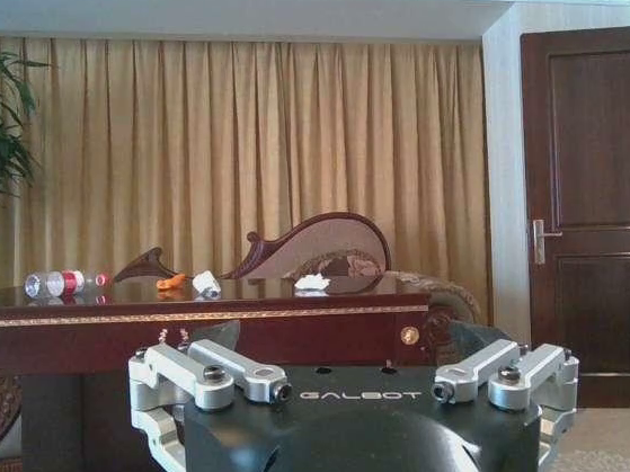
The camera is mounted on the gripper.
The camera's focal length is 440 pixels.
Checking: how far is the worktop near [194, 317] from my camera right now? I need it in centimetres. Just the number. 100.1
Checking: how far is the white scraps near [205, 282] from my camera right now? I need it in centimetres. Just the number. 108.7
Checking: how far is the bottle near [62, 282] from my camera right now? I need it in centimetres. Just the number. 110.1
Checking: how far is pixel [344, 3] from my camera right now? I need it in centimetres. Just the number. 248.2
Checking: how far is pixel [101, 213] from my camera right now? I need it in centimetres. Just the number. 305.9
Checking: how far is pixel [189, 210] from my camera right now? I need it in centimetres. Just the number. 312.6
